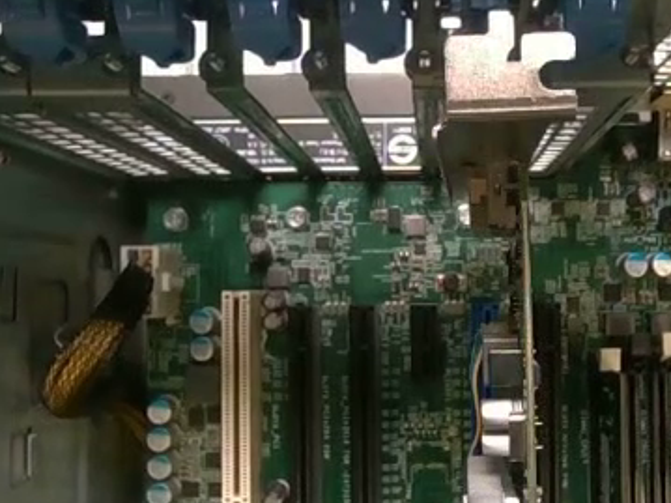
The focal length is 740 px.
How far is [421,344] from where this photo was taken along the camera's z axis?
0.803ft

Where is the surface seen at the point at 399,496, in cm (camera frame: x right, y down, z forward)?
(2.2, 8.3, 24.6)

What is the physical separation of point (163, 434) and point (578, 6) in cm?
19.0

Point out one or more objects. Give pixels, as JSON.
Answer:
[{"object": "gpu", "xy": [492, 389]}]

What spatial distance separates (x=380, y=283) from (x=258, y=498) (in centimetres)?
8.2

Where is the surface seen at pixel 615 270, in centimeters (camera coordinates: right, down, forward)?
(9.6, 0.6, 24.2)

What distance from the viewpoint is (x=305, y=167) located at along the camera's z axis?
0.789 ft

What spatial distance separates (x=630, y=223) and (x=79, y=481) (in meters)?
0.195

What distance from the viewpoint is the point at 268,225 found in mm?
259

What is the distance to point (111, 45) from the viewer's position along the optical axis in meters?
0.151

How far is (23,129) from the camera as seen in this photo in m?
0.180

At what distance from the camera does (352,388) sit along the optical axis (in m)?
0.250

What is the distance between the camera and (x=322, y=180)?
25.7 centimetres

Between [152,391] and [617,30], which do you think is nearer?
[617,30]

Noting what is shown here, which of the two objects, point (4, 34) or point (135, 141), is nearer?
point (4, 34)

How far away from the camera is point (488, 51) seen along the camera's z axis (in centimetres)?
14.1

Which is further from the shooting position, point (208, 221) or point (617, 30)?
point (208, 221)

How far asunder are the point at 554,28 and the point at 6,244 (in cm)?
14.4
